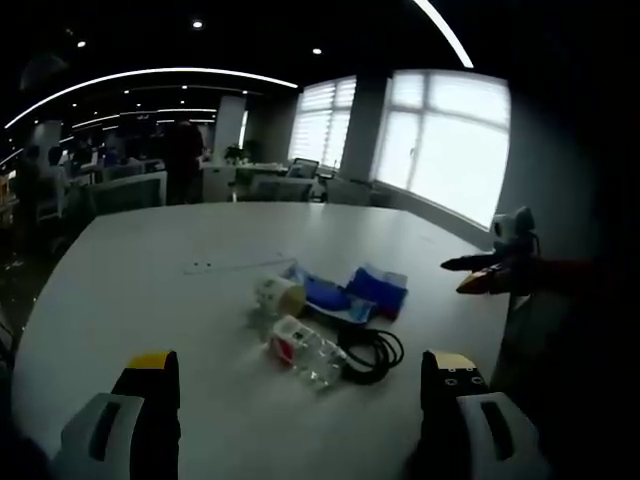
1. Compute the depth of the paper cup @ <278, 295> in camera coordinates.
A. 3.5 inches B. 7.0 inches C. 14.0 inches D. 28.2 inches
C. 14.0 inches
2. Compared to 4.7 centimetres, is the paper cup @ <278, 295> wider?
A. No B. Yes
B. Yes
